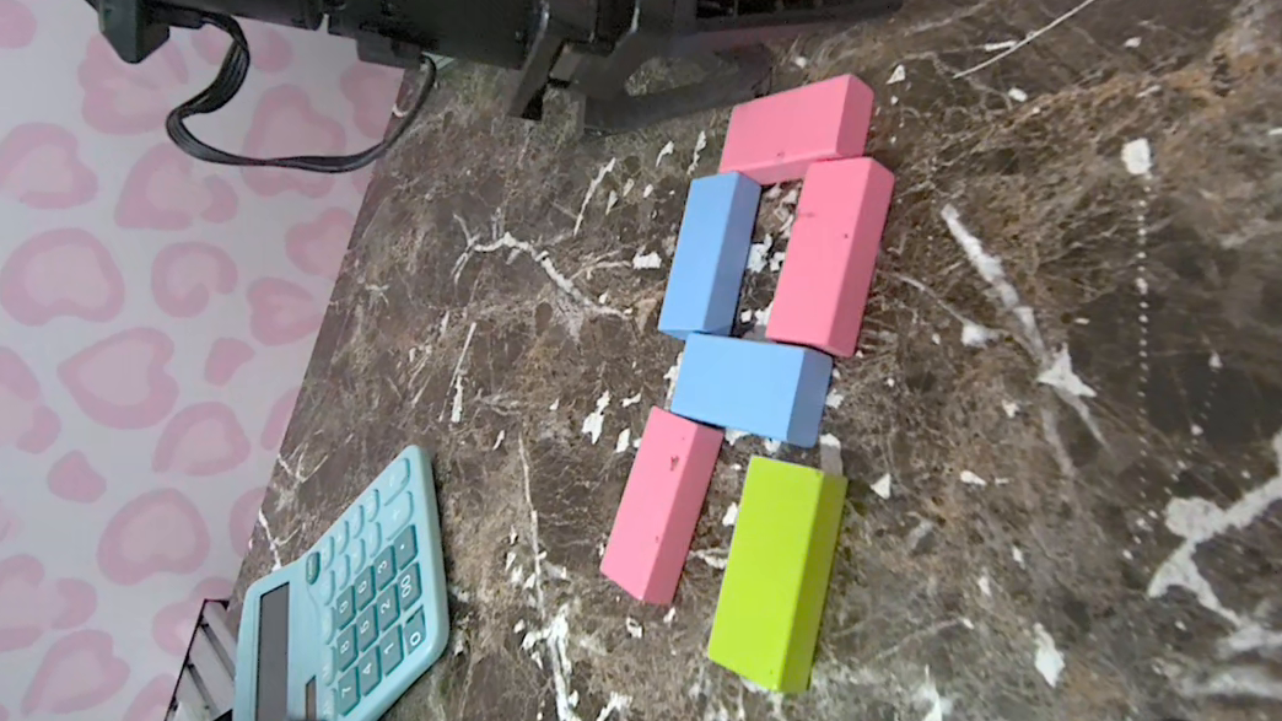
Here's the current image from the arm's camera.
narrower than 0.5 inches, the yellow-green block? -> no
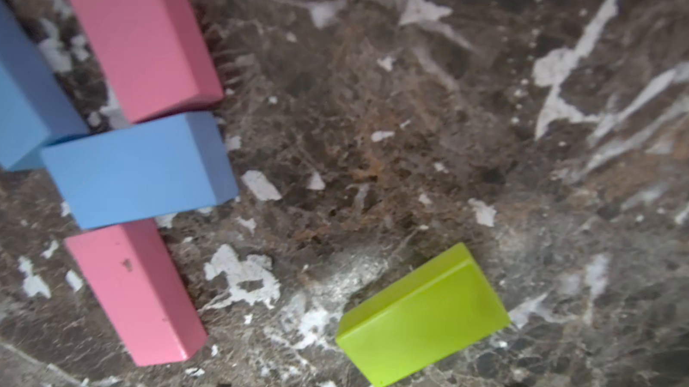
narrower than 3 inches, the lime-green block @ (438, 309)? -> yes
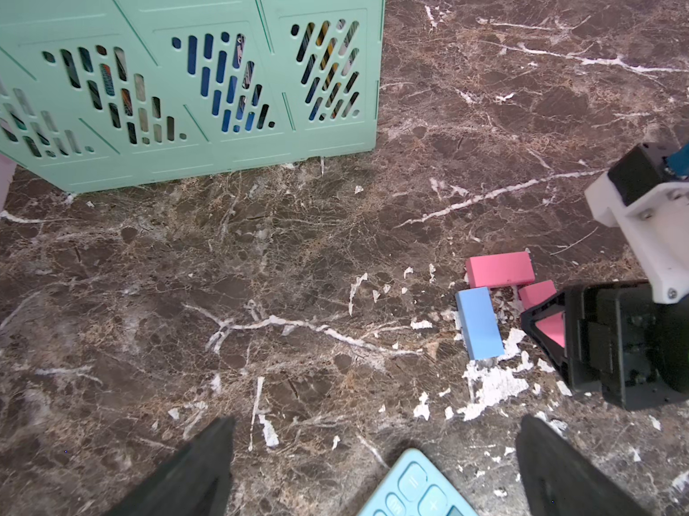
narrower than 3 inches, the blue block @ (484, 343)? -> yes
